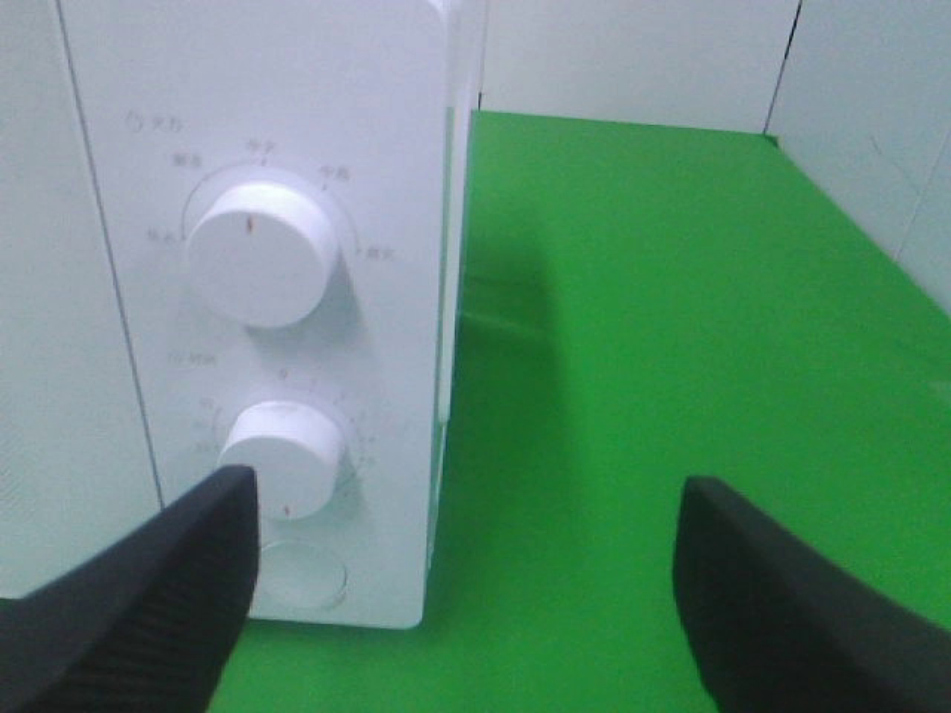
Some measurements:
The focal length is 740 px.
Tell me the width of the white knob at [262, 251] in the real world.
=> The white knob at [262, 251]: about 0.036 m.
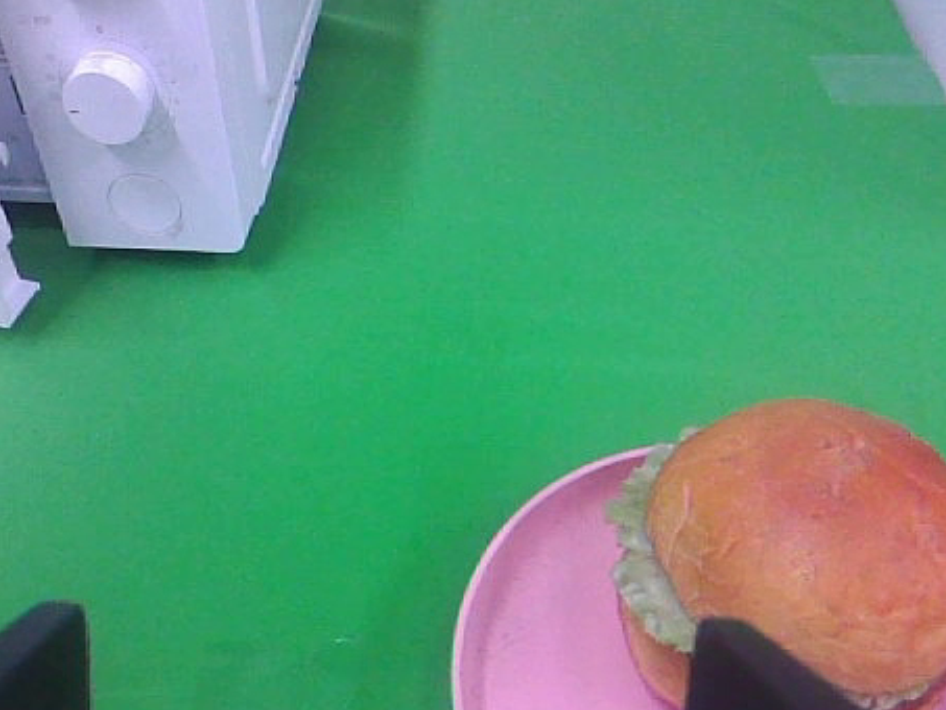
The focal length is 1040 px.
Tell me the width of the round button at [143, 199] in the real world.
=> The round button at [143, 199]: about 0.034 m.
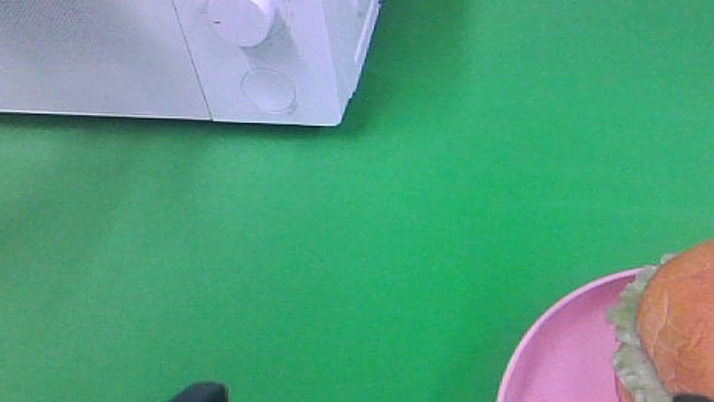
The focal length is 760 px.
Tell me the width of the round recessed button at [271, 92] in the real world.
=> The round recessed button at [271, 92]: about 0.034 m.
